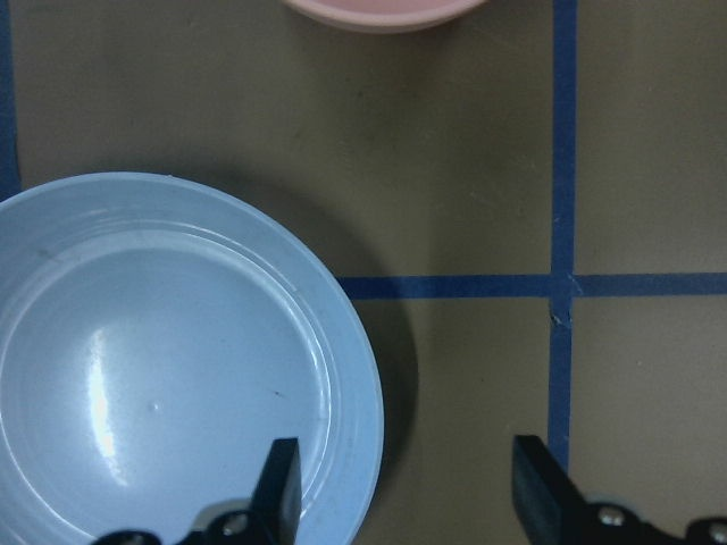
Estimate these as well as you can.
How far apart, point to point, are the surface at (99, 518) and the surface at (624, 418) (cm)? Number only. 24.0
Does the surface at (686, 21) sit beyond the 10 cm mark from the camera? yes
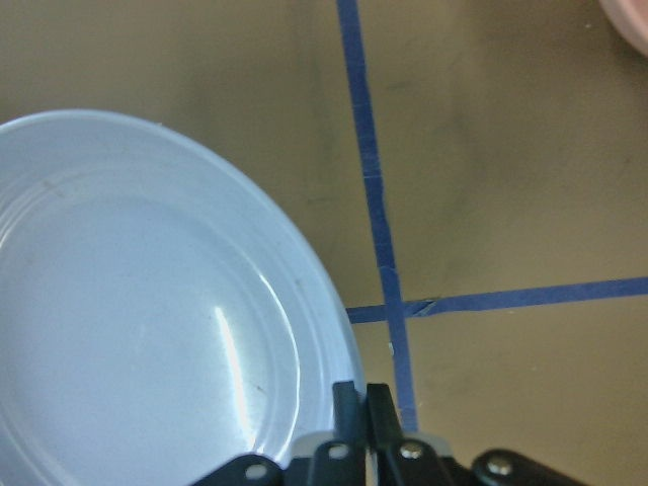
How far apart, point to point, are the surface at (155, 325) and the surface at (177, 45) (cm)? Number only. 14.6
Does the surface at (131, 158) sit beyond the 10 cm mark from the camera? yes
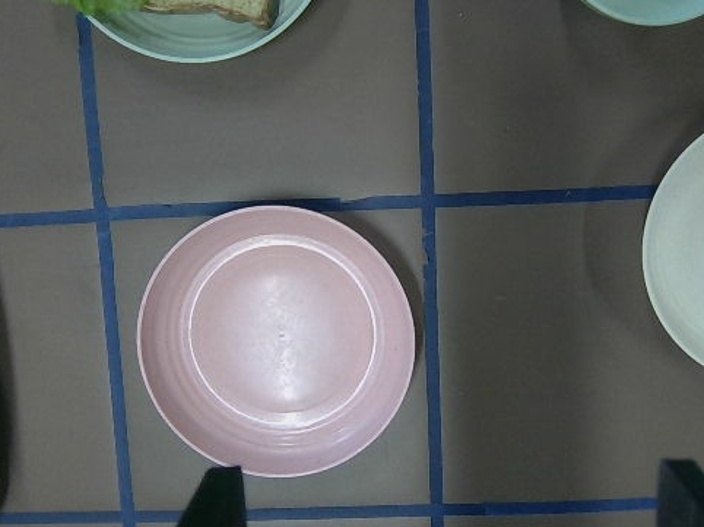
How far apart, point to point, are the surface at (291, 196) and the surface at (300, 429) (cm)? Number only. 17.9
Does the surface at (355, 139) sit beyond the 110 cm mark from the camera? no
